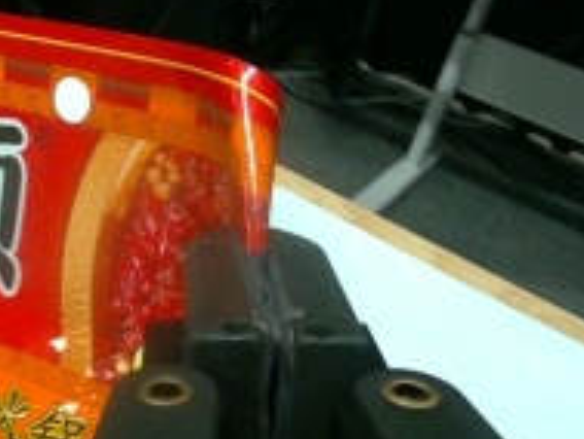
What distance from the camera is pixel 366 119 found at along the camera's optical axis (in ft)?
6.753

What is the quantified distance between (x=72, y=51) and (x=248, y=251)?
0.050 meters

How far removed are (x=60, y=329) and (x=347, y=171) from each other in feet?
5.512

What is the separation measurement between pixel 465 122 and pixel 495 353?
1.834 metres

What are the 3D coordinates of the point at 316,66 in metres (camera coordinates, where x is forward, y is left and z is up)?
(2.219, -0.068, 0.488)

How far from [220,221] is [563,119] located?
1.727 metres

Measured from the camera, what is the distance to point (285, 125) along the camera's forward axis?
6.324ft

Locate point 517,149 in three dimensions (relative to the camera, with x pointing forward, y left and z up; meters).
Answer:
(2.097, -0.641, 0.199)

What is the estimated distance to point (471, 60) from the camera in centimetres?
173.4

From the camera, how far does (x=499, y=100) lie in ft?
5.747

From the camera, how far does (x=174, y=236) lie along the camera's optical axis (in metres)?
0.119

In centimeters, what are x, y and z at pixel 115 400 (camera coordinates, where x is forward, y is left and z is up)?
(6.8, 1.9, -1.9)

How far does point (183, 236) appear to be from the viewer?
0.385 ft

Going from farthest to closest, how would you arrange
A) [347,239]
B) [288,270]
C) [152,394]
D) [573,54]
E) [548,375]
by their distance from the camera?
[573,54]
[347,239]
[548,375]
[288,270]
[152,394]

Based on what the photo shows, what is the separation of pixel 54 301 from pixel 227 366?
2.78 inches

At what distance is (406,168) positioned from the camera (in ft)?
5.945

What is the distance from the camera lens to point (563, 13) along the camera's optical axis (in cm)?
178.2

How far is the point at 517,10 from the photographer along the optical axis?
5.907 feet

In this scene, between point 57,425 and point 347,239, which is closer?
point 57,425

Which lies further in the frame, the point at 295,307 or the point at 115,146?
the point at 115,146

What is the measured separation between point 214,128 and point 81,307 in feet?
0.165

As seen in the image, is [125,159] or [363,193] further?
[363,193]

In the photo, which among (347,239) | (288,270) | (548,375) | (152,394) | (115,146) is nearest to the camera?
(152,394)
